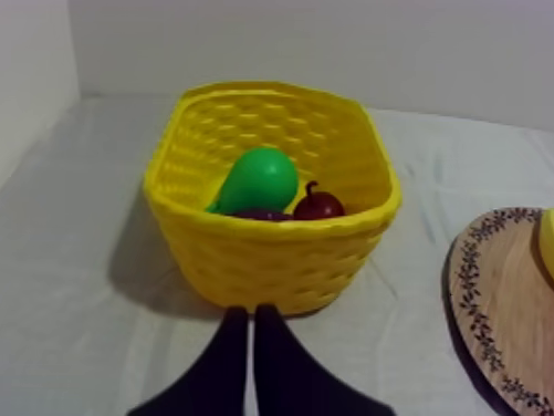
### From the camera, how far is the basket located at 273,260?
Around 11.0 inches.

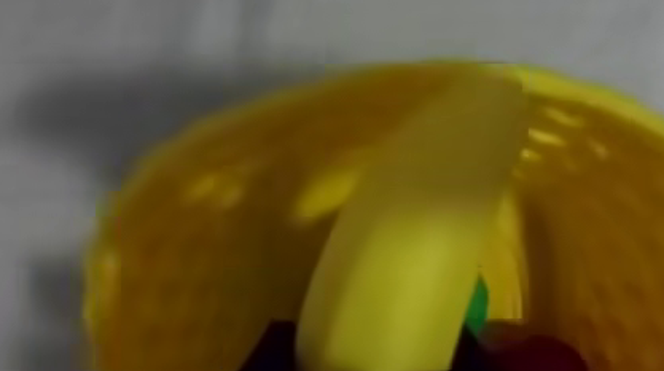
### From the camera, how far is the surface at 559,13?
Around 11.1 inches.

